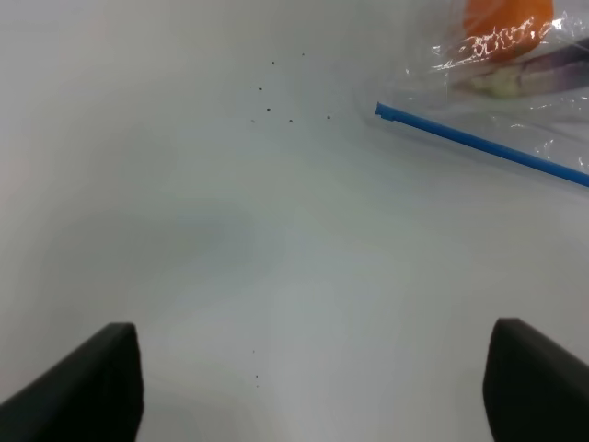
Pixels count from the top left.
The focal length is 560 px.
The point at (323,175) — depth? The depth is 0.468 m.
Can you tell if the point at (323,320) is closer to the camera than the point at (192,57)? Yep
Compute the depth of the point at (276,67) in camera coordinates. Looks like 0.540 m.
What's the depth to the point at (77,14)? It's 0.579 m away.
